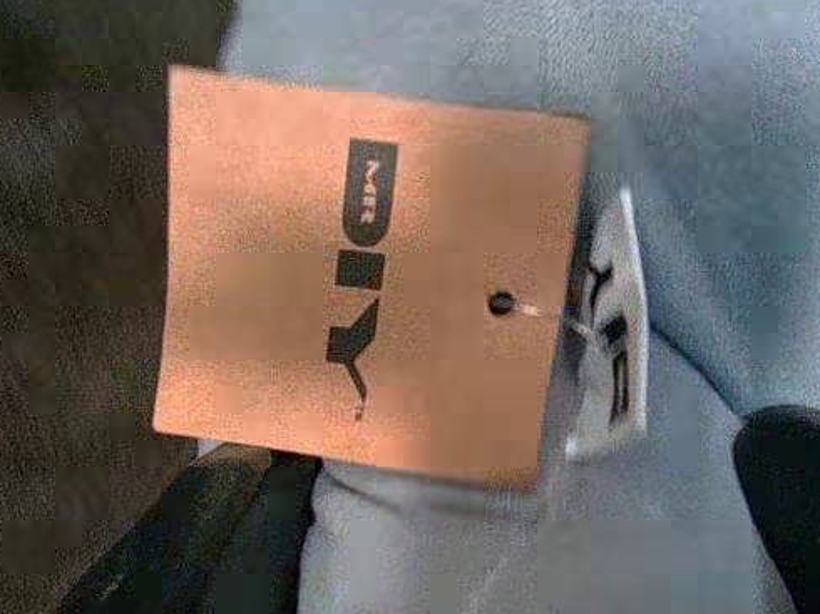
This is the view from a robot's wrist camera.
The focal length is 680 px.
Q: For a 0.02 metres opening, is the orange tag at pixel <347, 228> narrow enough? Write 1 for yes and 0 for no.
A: 0
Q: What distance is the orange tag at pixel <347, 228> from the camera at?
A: roughly 0.079 metres
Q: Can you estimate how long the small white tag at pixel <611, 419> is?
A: roughly 0.030 metres
